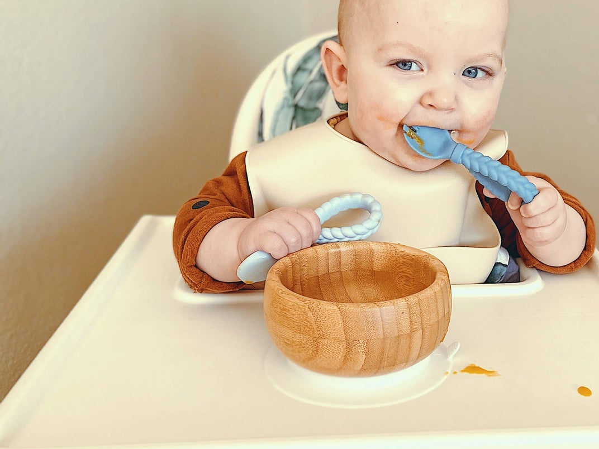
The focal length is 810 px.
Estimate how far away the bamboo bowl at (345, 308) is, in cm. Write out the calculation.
Opposite edges: (263, 306), (451, 306)
Real span ≈ 12.6 cm
Span in the image = 451 − 263 = 188 px
Depth = focal length × real span ÷ span in the image = 810 × 12.6 ÷ 188 = 54.3 cm
